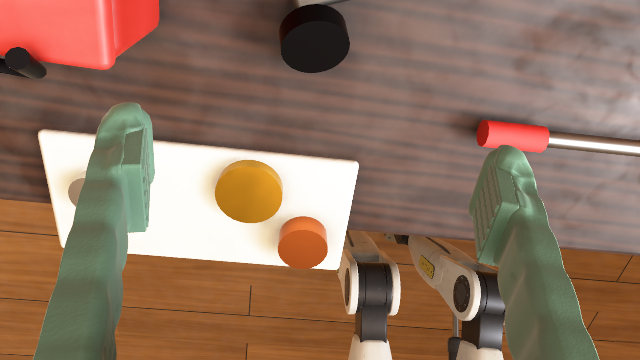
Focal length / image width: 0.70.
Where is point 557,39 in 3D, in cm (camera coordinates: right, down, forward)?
(17.8, -10.5, 33.6)

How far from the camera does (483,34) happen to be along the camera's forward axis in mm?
333

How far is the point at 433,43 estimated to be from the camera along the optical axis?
335 mm

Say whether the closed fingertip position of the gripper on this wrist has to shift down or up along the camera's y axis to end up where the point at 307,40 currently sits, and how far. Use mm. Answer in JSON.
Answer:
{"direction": "up", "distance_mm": 86}

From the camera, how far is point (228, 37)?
0.33 meters

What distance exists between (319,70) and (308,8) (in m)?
0.05

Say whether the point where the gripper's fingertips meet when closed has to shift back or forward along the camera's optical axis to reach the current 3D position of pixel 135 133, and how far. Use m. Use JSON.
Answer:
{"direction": "back", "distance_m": 0.028}

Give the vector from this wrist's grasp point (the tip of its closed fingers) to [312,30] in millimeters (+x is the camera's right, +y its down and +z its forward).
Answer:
(-5, -90, 118)

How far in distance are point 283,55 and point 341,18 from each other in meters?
0.05

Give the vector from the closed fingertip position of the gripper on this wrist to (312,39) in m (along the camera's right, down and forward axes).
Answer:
(-0.005, -0.087, 0.125)

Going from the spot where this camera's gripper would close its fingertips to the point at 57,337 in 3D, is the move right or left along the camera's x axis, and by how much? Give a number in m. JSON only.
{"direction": "left", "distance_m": 0.047}

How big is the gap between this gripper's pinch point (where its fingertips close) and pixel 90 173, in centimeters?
8.1

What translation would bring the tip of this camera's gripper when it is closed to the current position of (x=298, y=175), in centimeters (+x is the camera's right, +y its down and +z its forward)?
(-1.8, 0.4, 20.2)

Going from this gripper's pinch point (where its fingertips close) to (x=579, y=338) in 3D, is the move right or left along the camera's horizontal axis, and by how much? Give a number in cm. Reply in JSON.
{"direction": "right", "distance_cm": 5.6}

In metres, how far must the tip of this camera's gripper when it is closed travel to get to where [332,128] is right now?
0.20

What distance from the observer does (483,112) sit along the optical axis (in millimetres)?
364

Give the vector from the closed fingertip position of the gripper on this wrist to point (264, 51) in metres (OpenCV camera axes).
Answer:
(-0.041, -0.088, 0.159)

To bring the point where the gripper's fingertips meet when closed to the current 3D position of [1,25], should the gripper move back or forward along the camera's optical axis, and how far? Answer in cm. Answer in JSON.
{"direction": "forward", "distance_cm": 4.7}

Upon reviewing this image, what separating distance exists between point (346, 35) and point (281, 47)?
45 mm

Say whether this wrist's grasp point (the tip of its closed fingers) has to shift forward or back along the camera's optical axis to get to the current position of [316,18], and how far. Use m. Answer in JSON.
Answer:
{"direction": "forward", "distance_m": 0.113}
